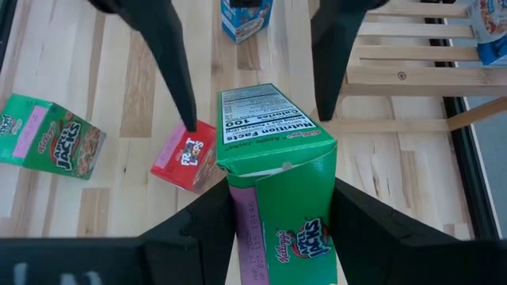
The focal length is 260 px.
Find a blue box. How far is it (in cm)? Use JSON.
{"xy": [243, 20], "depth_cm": 39.3}
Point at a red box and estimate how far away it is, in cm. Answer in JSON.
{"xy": [184, 165], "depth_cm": 26.1}
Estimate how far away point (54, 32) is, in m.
0.419
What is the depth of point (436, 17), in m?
0.283
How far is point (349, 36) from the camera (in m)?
0.139
